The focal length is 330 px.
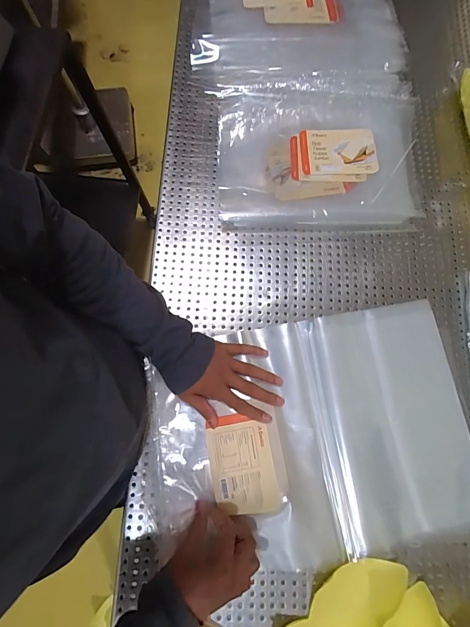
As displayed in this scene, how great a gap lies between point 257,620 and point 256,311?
409 mm

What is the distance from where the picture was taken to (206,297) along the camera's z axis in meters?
0.528

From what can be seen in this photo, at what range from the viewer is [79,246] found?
0.338 m

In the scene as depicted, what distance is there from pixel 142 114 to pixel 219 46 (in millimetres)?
1214

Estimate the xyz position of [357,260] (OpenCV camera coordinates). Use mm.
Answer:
(203, -90, 538)

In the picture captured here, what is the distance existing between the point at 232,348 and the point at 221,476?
17.0 cm

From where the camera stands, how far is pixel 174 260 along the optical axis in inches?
21.04

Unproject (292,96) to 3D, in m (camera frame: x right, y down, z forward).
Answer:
(0.101, -0.382, 0.549)

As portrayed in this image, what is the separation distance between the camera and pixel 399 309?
516 mm

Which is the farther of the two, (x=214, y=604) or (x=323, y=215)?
(x=323, y=215)

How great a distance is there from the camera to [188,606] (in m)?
0.387

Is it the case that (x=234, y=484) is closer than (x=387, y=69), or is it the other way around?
(x=234, y=484)

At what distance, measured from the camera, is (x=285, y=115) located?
1.807 feet

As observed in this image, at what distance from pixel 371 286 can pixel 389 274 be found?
37 mm

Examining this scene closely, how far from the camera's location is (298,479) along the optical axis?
458mm

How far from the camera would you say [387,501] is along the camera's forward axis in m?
0.486

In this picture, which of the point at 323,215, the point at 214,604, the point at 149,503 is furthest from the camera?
the point at 323,215

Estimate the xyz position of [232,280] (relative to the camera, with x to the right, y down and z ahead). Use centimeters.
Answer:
(-0.4, -5.5, 53.3)

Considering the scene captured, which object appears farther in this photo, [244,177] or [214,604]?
[244,177]

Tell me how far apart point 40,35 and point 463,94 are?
0.812 metres

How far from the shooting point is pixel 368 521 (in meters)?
0.477

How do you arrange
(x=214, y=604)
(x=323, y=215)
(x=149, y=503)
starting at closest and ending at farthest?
(x=214, y=604)
(x=149, y=503)
(x=323, y=215)

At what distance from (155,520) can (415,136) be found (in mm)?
741
